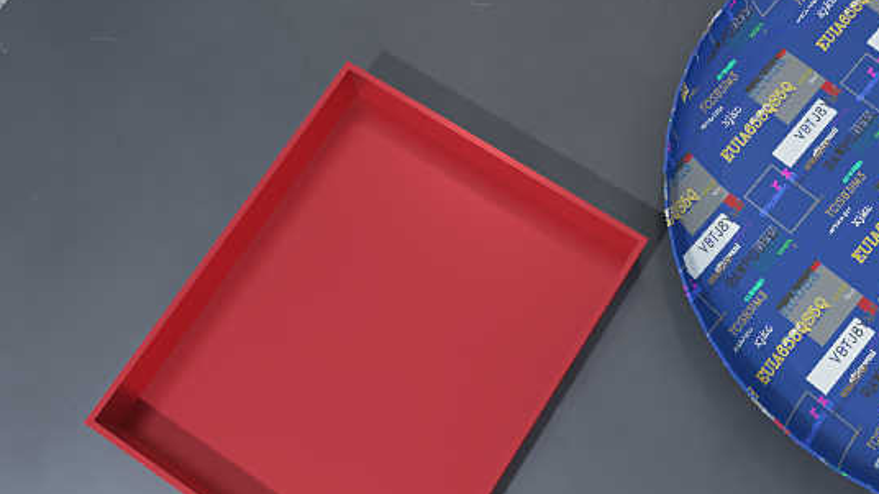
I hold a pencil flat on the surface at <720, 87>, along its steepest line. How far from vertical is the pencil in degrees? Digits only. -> 60
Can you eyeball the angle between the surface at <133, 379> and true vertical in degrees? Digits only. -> 1
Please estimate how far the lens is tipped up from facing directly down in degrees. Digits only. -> 16
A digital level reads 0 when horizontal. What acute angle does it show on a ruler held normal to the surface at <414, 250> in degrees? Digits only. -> 90
